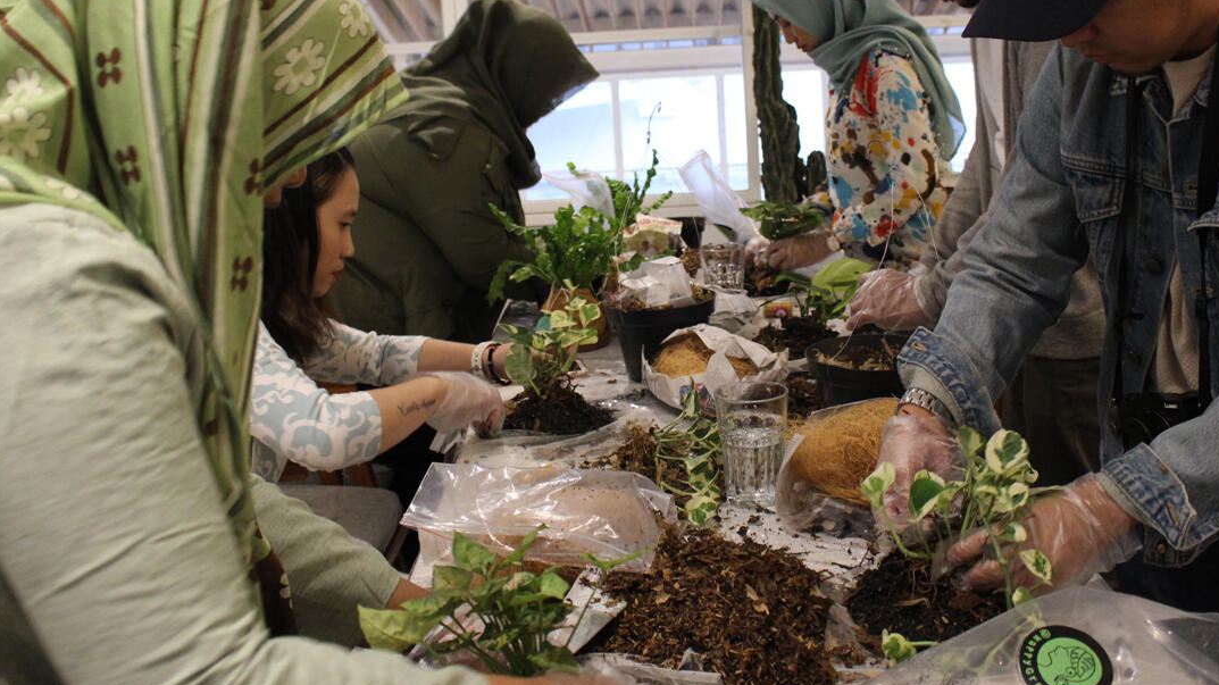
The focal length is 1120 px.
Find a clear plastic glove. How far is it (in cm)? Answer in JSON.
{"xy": [1058, 537], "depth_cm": 81.7}
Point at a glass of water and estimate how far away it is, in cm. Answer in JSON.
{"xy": [752, 441], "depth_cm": 105.0}
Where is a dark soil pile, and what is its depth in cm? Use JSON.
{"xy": [726, 618], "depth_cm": 81.6}
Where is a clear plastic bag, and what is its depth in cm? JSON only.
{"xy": [541, 504], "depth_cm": 97.3}
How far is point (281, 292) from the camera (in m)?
1.091
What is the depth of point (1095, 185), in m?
1.021
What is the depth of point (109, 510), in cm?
50.7
